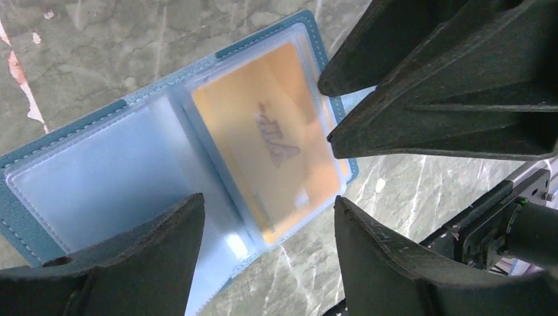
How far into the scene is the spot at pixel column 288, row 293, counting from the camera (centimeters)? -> 20.3
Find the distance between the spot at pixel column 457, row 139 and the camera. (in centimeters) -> 13.0
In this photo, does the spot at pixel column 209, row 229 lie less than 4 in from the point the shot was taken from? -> no
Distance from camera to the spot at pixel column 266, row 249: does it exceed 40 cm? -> no
